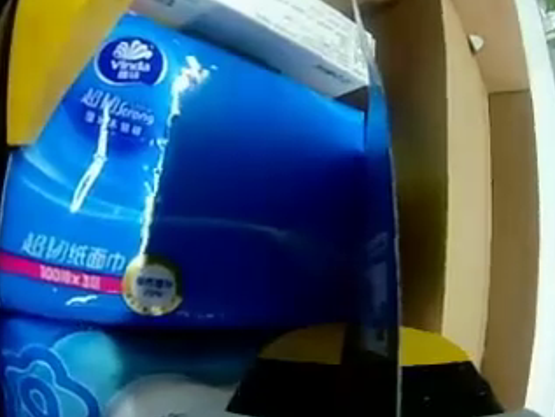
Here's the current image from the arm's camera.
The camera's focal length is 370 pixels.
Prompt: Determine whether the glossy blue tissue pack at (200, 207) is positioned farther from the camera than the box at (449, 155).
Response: No.

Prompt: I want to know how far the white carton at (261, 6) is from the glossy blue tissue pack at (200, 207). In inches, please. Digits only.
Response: 3.0

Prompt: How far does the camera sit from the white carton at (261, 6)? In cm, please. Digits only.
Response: 12.2

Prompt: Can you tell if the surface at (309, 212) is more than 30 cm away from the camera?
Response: No.

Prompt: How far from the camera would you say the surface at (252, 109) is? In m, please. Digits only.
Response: 0.124

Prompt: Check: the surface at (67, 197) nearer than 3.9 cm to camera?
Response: No.

